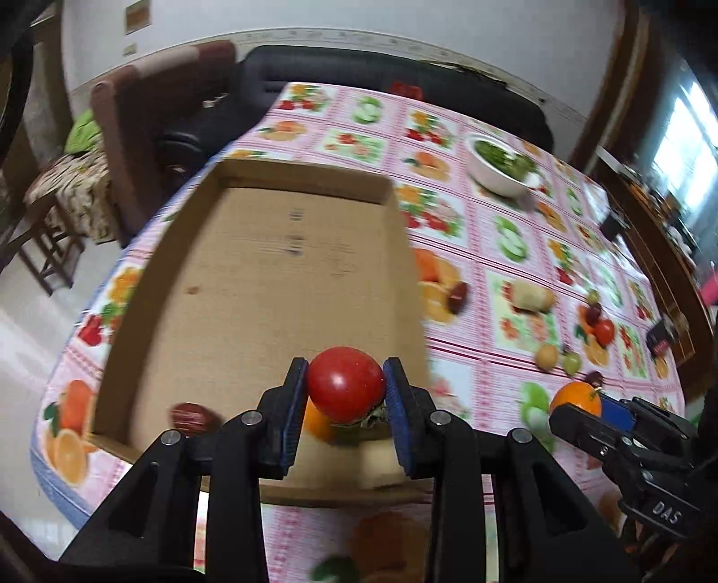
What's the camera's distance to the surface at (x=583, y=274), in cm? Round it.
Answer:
about 31 centimetres
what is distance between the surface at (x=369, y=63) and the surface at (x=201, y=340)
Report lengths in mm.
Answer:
about 1517 millimetres
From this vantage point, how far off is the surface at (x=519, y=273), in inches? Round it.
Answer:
about 11 inches
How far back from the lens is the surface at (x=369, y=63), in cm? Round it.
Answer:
about 105 centimetres
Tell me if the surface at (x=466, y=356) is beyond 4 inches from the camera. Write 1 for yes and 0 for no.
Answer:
1
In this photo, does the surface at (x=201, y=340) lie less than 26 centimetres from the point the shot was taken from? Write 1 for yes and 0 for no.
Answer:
1
